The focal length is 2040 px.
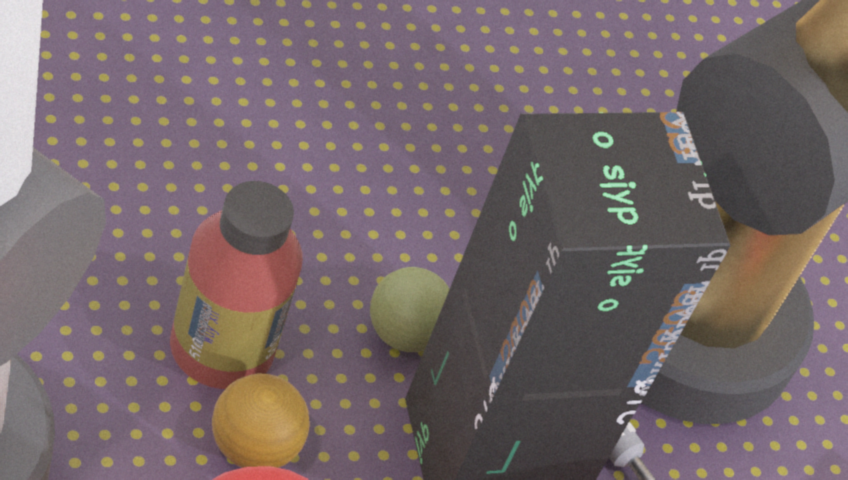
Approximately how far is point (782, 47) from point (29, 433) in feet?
1.15

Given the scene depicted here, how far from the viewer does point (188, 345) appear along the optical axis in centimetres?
91.4

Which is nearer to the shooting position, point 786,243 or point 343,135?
point 786,243

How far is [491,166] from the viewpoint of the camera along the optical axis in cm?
104.7

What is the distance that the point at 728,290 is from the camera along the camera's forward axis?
3.049ft

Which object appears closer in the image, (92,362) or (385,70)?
(92,362)

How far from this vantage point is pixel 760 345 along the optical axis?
97.0 centimetres

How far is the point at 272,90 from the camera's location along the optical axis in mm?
1044

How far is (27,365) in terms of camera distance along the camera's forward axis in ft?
2.87

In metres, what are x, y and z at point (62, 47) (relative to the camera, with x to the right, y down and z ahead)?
(-0.183, -0.097, 1.030)

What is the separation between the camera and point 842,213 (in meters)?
1.08

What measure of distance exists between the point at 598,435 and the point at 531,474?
37 millimetres

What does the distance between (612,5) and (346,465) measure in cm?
35.0

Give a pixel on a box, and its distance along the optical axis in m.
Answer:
(566,297), 0.777 m

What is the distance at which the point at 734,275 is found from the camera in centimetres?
92.1

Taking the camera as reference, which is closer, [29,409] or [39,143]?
[29,409]

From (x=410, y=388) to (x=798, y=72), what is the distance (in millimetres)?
238

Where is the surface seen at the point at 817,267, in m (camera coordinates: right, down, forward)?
(0.204, 0.014, 1.056)

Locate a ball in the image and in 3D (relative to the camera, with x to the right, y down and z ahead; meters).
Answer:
(260, 421), at (-0.070, 0.078, 0.876)
